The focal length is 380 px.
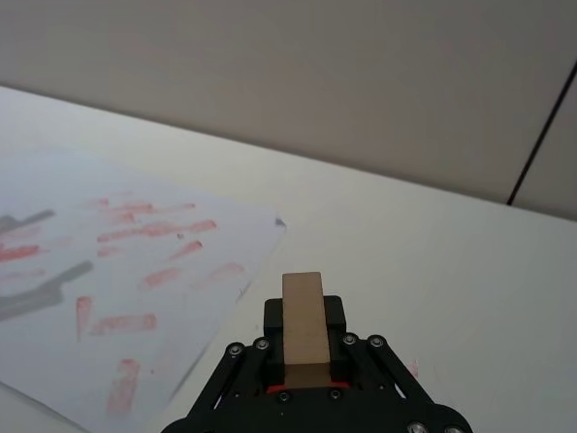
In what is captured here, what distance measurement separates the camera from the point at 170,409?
212 mm

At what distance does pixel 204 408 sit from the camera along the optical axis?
0.116 m

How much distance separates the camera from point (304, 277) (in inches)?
6.63

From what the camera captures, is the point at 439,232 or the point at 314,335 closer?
the point at 314,335

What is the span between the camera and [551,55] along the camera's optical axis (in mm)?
284

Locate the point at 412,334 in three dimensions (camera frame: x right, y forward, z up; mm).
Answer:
(82, 250, -78)

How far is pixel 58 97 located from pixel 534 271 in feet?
1.982

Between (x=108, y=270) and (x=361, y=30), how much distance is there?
0.942 ft

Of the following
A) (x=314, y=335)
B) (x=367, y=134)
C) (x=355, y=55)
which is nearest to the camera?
(x=314, y=335)

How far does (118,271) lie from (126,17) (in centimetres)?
30.1

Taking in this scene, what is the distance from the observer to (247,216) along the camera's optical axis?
32.9cm

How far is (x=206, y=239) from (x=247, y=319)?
0.270ft

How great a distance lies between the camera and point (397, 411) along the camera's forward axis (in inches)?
4.11

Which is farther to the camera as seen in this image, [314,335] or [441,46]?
[441,46]

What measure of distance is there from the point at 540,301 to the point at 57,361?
323 millimetres

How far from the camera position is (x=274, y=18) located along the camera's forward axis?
357 millimetres

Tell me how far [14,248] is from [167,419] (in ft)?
0.628

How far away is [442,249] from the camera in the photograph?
305 mm

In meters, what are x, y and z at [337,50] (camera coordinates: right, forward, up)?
(0.046, 0.350, 0.153)

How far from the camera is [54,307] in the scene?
259 mm

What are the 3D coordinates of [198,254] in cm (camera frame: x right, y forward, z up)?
(-7.0, 29.7, -3.0)

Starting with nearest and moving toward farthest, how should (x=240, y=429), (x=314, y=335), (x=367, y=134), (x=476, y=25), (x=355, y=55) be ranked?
1. (x=240, y=429)
2. (x=314, y=335)
3. (x=476, y=25)
4. (x=355, y=55)
5. (x=367, y=134)
